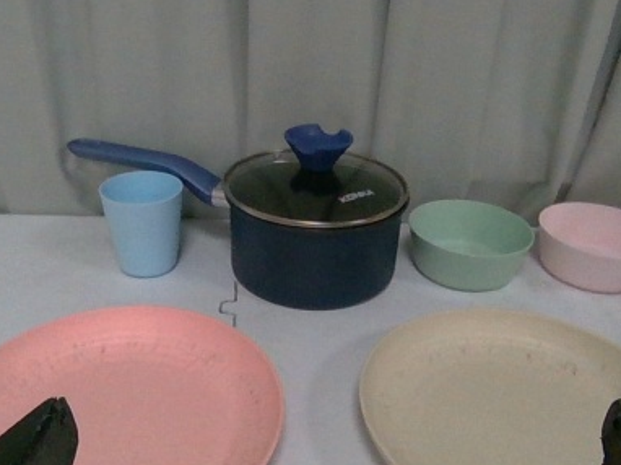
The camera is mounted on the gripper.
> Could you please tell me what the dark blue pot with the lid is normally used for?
Cooking food
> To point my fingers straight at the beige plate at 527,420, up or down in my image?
Down
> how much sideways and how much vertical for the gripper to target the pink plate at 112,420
0.115 meters left, 0.248 meters down
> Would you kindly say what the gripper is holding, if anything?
The gripper does not appear to be holding anything.
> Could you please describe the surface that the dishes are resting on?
A flat white surface
